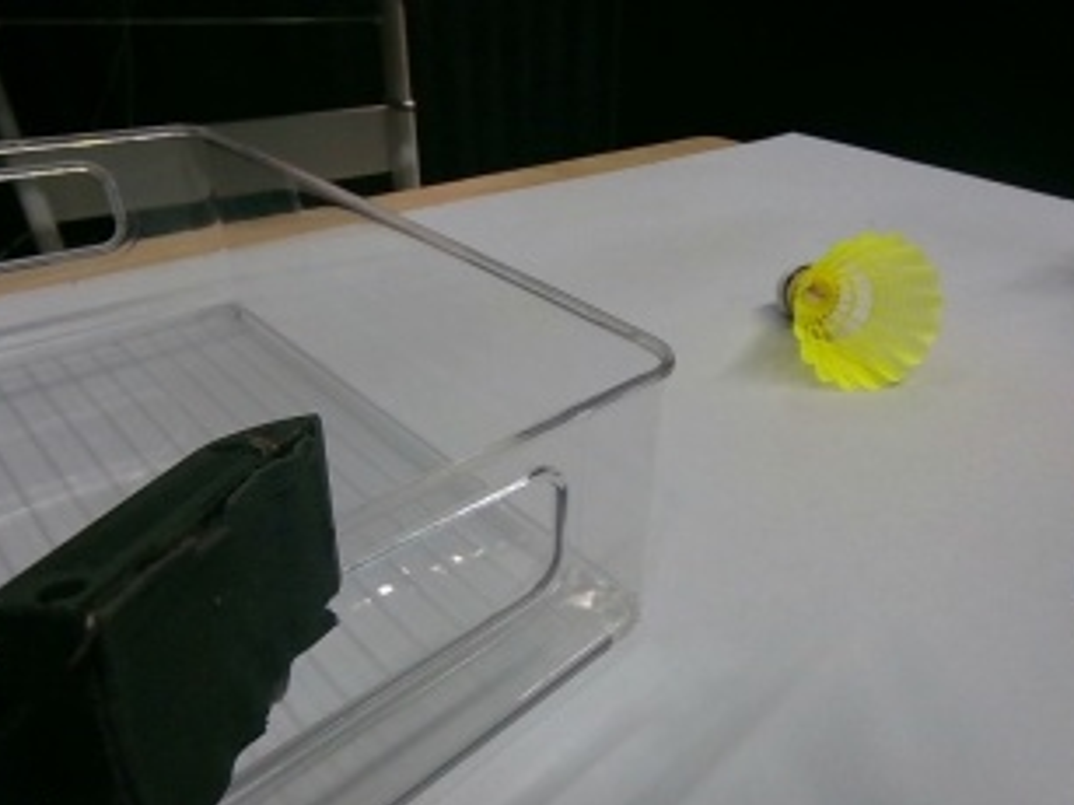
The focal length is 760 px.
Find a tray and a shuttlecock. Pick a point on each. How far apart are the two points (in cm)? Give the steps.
Tray: pixel (222, 302), depth ≈ 33.7 cm
Shuttlecock: pixel (862, 299), depth ≈ 32.6 cm
Gap across the image ≈ 28.2 cm
Depth gap = 33.7 - 32.6 = 1.1 cm
Distance = √(gap across the image² + depth gap²) = √(28.2² + 1.1²) = 28.2 cm
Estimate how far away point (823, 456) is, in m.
0.275
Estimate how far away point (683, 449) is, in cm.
27.2
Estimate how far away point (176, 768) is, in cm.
6.2
